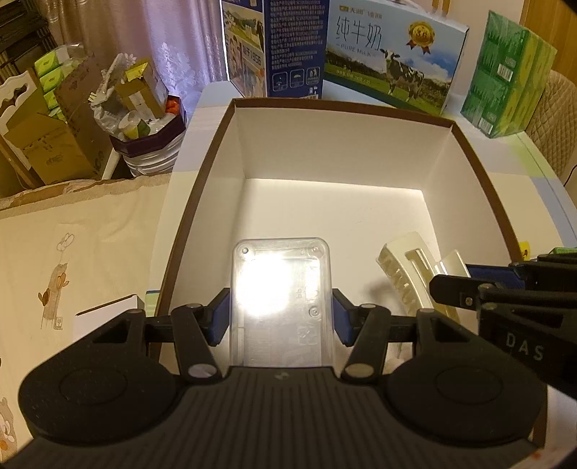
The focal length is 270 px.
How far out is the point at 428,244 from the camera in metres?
0.28

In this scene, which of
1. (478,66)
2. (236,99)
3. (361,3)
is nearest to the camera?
(236,99)

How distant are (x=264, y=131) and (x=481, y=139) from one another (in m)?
0.45

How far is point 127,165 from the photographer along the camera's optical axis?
88.6 cm

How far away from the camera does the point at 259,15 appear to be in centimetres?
25.3

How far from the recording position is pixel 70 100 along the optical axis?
579 mm

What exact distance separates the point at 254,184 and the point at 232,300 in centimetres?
22.0

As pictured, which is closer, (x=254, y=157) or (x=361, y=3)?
(x=254, y=157)

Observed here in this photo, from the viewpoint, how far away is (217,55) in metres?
1.13

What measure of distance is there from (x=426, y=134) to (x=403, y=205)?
95 millimetres

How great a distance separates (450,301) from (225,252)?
0.20 metres

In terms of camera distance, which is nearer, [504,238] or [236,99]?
[504,238]

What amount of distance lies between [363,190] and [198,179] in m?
0.21

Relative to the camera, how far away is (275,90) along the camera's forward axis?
341mm

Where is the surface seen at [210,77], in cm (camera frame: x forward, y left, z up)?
(122.5, 38.6, 79.3)

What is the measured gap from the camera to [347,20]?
0.37m

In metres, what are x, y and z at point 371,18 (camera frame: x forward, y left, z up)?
(0.342, -0.152, 0.362)

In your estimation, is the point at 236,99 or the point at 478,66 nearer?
the point at 236,99

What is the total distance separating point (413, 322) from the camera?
0.289ft

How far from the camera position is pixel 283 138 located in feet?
0.92

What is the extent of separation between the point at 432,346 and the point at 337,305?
0.06 meters

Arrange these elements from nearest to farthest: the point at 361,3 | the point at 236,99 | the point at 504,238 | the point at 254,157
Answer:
the point at 504,238 → the point at 236,99 → the point at 254,157 → the point at 361,3

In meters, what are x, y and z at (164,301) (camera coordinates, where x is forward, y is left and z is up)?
(0.134, 0.065, -0.040)
